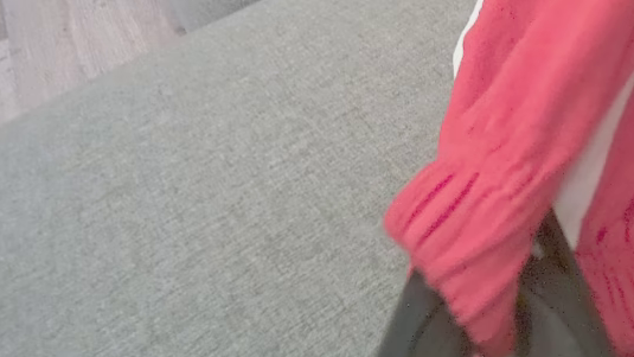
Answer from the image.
Of the spot at pixel (165, 84) and the spot at pixel (298, 165), which sits deeper in the scene?
the spot at pixel (165, 84)
Any idea how far the spot at pixel (23, 104) is from the spot at pixel (298, 165)?
82.7cm
I wonder if the spot at pixel (308, 11) is further away from the camera than the spot at pixel (362, 351).
yes
Distance from camera to the spot at pixel (192, 8): does it exceed 110cm?
no
